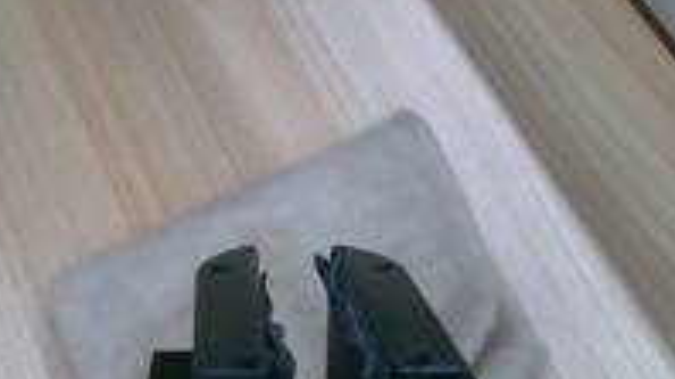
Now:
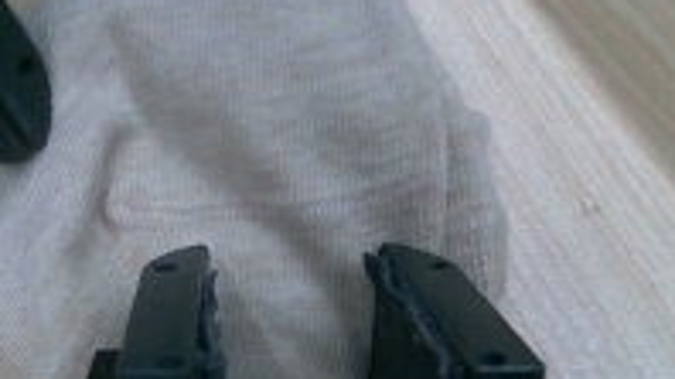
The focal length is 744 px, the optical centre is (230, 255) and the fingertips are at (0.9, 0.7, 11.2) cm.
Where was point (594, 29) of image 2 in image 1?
[636, 256]
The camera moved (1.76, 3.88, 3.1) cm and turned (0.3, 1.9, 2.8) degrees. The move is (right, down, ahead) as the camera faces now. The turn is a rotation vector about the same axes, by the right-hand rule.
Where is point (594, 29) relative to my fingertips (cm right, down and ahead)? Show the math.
In image 1: (636, 256)
Lens distortion: small
Corrected for the turn = (636, 256) rotated by (-0.3, -1.9, -2.8) degrees = (604, 241)
Parallax in y = 241 - 29 = 212 px
Pixels from centre = 241 - 255 = -14 px
Depth = (focal length × move down - pixels from centre × move ahead) / parallax = (744 × 3.88 - (-14) × 3.1) / 212 = (2886.72 - (-43.4)) / 212 = 2930.12 / 212 = 13.8 cm
Right of the camera = (x - centre x) × depth / focal length = (594 - 230) × 13.8 / 744 = 6.8 cm
Down from the camera = (y - centre y) × depth / focal length = (29 - 255) × 13.8 / 744 = -4.2 cm
Offset = (right, down, depth) - fingertips = (6.8, -4.2, 13.8) - (0.9, 0.7, 11.2) = (5.9, -4.9, 2.6) cm
Would the fingertips close on that exact spot? no
